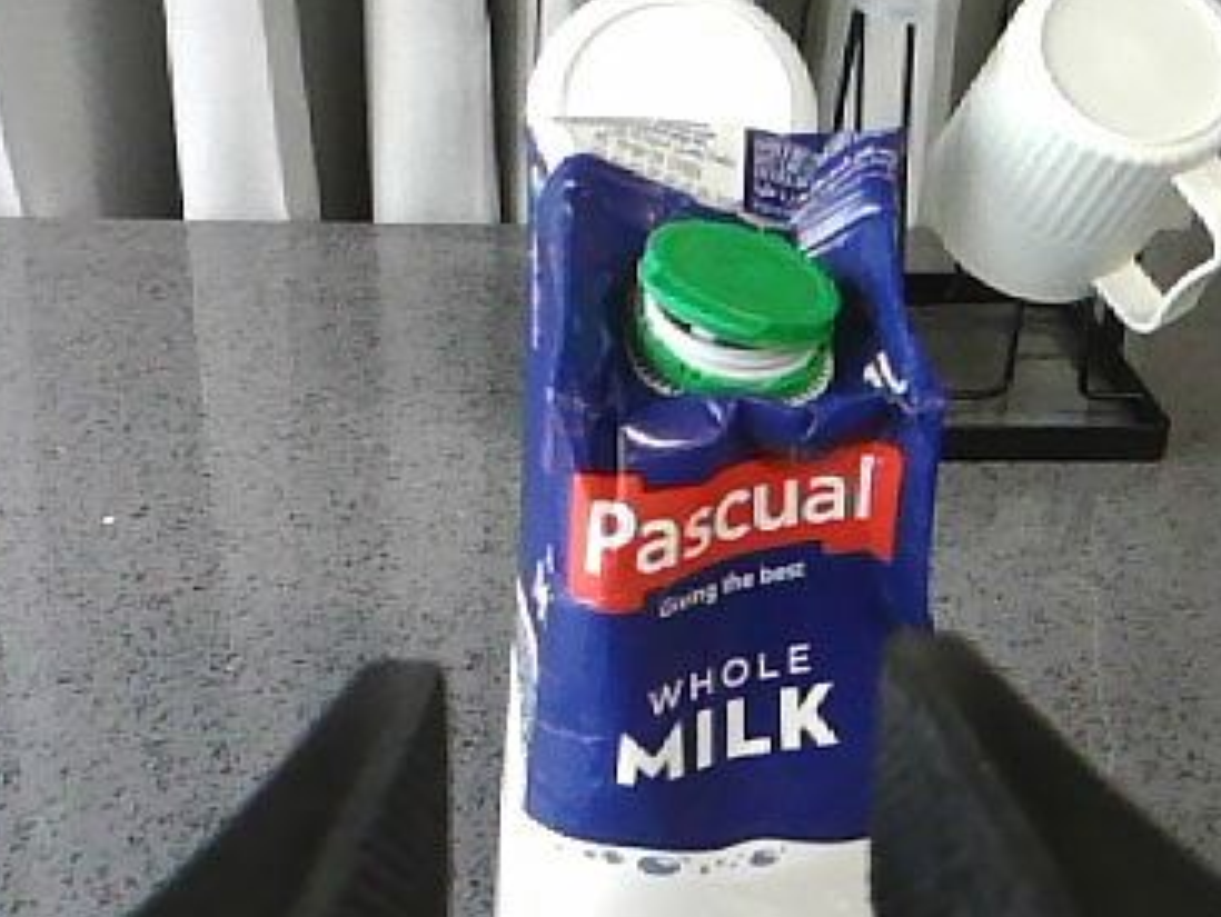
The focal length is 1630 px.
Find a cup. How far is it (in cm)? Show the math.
Position in the image: (1105, 101)
Edge pixels: (1032, 298), (1215, 0)
Size in the image = √((1215 − 1032)² + (298 − 0)²) = 350 px
True size ≈ 11.5 cm
Distance from the camera = focal length × true size / size in the image = 1630 × 11.5 / 350 = 53.6 cm
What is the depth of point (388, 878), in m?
0.095
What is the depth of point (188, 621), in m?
0.467
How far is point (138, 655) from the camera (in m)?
0.453
